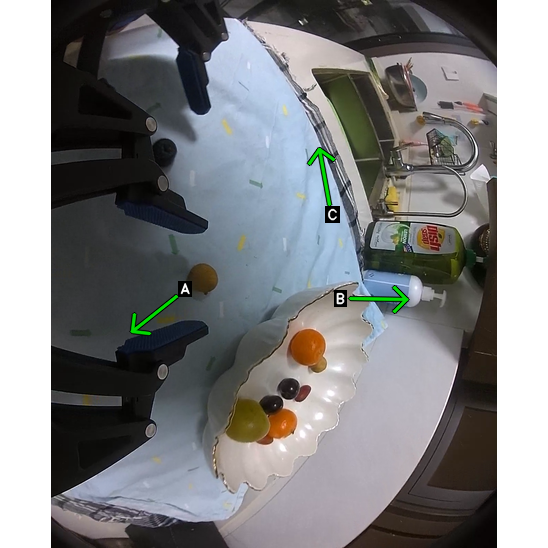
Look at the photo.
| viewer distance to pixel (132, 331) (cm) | 12.8 |
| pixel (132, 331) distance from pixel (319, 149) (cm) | 29.9 |
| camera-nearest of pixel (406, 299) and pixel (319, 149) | pixel (319, 149) |
